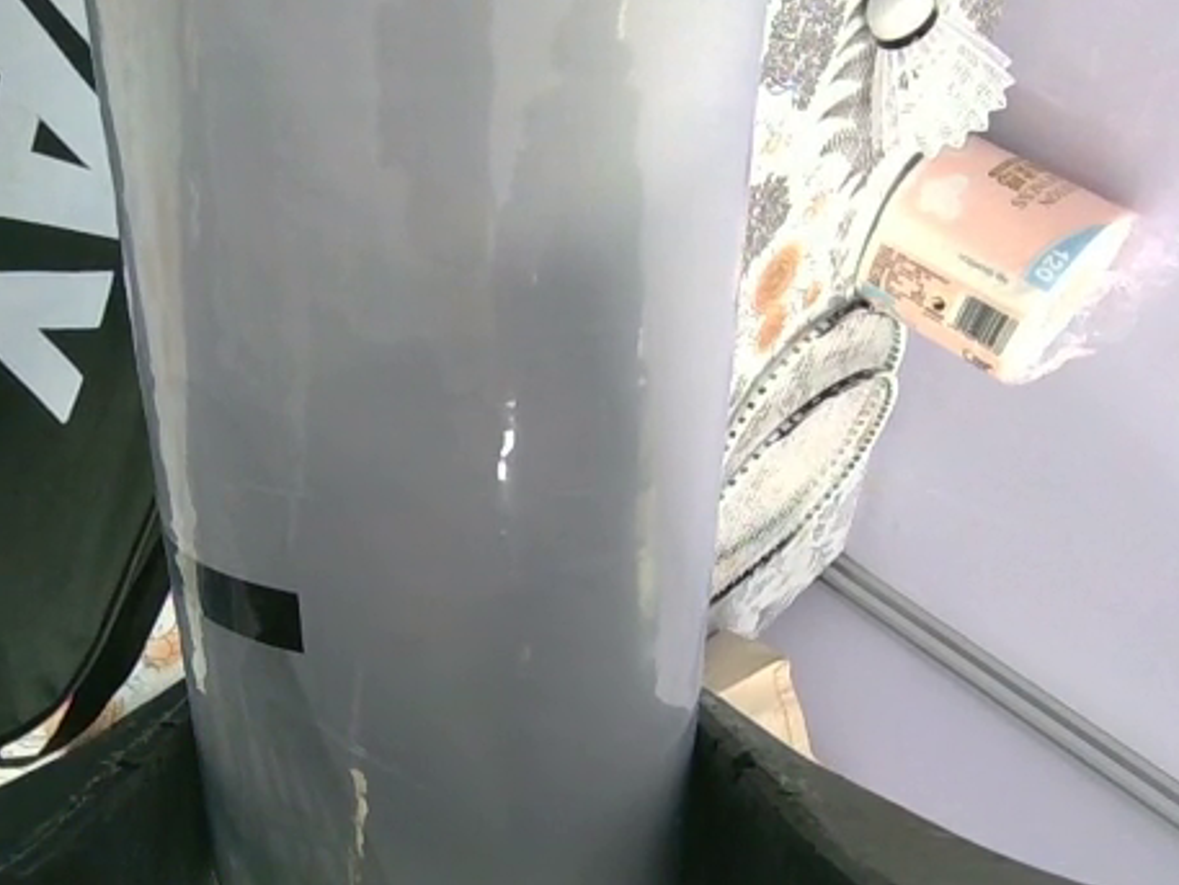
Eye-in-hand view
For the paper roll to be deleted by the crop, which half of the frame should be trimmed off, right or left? Right
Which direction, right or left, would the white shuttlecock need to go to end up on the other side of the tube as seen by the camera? Left
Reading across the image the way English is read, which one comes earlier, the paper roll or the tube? The tube
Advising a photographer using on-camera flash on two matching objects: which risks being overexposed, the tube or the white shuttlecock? The tube
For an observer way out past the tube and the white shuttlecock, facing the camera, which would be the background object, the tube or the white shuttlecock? The tube
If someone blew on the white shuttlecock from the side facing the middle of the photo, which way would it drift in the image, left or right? Right
